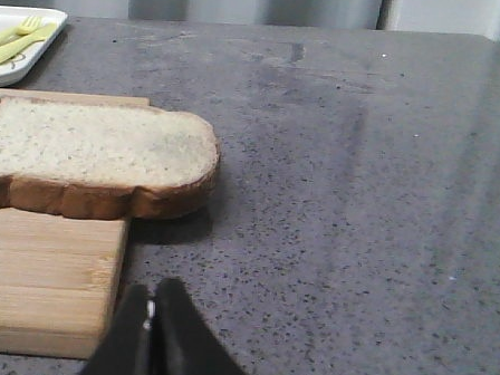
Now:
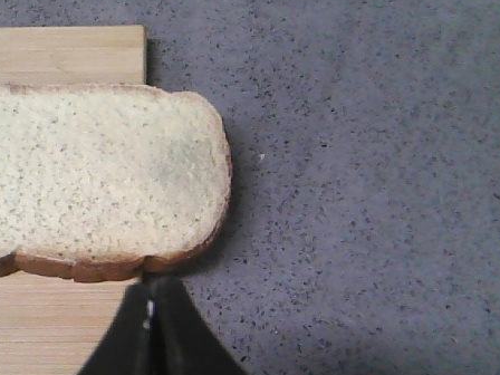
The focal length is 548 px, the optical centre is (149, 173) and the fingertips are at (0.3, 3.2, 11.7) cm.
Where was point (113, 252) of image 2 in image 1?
[105, 182]
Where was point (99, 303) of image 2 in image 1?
[84, 231]
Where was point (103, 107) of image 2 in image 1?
[109, 114]
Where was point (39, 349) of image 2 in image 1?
[14, 254]
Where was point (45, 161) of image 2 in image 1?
[52, 134]
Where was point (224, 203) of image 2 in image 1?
[212, 166]
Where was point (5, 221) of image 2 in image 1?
[7, 159]
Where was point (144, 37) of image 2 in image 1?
[148, 102]
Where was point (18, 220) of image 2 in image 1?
[19, 160]
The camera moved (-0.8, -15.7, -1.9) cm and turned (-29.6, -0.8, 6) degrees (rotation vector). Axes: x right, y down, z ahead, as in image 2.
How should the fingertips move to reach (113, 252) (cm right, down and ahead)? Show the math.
Match in image 1: (105, 182)
Lens distortion: small
Without the rotation = (105, 182) rotated by (29.6, 0.8, -6) degrees = (92, -121)
Shift in y = -121 - 252 = -373 px
Pixels from centre = -121 - 173 = -294 px
Depth = (focal length * move down - pixels from centre * move ahead) / shift = (548 * (-15.7) - (-294) * (-1.9)) / (-373) = (-8603.6 - 558.6) / (-373) = -9162.2 / (-373) = 24.6 cm
Right of the camera = (x - centre x) * depth / focal length = (113 - 149) * 24.6 / 548 = -1.6 cm
Down from the camera = (y - centre y) * depth / focal length = (252 - 173) * 24.6 / 548 = 3.5 cm
Offset = (right, down, depth) - fingertips = (-1.6, 3.5, 24.6) - (0.3, 3.2, 11.7) = (-1.9, 0.3, 12.9) cm
Between the fingers? no
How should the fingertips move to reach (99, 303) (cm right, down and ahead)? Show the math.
Match in image 1: (84, 231)
Lens distortion: small
Without the rotation = (84, 231) rotated by (29.6, 0.8, -6) degrees = (78, -58)
Shift in y = -58 - 303 = -361 px
Pixels from centre = -58 - 173 = -231 px
Depth = (focal length * move down - pixels from centre * move ahead) / shift = (548 * (-15.7) - (-231) * (-1.9)) / (-361) = (-8603.6 - 438.9) / (-361) = -9042.5 / (-361) = 25.0 cm
Right of the camera = (x - centre x) * depth / focal length = (99 - 149) * 25.0 / 548 = -2.3 cm
Down from the camera = (y - centre y) * depth / focal length = (303 - 173) * 25.0 / 548 = 5.9 cm
Offset = (right, down, depth) - fingertips = (-2.3, 5.9, 25.0) - (0.3, 3.2, 11.7) = (-2.6, 2.7, 13.3) cm
Between the fingers? no
